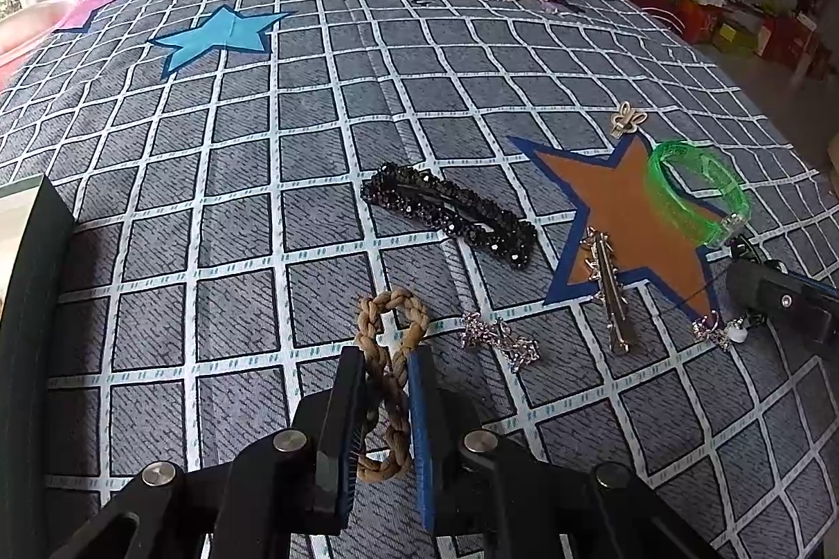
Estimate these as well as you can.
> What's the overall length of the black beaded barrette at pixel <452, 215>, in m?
Probably 0.081 m.
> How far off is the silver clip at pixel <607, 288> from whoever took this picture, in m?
The depth is 0.164 m.
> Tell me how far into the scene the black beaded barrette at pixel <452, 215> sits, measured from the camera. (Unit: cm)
Depth: 18.4 cm.
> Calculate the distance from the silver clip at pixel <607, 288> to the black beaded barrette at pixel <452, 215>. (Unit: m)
Close to 0.075 m.
